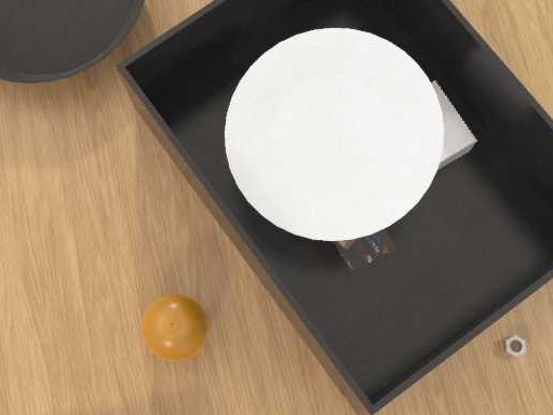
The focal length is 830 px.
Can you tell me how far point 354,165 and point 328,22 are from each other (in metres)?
0.21

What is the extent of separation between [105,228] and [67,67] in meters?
0.19

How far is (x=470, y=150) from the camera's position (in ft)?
2.94

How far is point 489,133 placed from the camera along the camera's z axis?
90.2cm

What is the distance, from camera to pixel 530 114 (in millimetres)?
798

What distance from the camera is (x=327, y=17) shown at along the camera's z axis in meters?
0.93

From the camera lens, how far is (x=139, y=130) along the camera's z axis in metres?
0.91

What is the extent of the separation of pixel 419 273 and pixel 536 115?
0.20m

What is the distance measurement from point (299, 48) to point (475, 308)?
31.8 centimetres

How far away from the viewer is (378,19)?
3.062 ft

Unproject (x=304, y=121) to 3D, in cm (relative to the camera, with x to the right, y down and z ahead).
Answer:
(2.7, -8.3, 81.0)

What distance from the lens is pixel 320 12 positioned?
93.5 centimetres

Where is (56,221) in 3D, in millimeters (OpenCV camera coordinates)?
(-233, 14, 881)

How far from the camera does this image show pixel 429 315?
2.808ft

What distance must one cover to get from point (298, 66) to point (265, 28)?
138 mm

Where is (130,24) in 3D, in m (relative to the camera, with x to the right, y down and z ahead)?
(-0.158, -0.197, 0.894)

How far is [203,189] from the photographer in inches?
30.95

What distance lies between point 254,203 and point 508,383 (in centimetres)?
31.4
